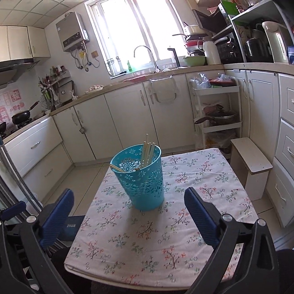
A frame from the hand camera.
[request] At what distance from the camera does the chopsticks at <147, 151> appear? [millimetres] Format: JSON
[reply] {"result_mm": 380}
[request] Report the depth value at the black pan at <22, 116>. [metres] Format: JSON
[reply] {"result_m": 1.22}
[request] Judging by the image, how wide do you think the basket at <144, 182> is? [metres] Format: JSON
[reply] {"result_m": 0.11}
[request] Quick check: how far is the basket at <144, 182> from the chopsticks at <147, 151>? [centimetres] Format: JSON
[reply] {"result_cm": 10}
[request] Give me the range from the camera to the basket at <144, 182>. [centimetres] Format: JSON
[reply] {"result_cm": 31}
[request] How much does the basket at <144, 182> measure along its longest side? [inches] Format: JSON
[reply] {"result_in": 7}
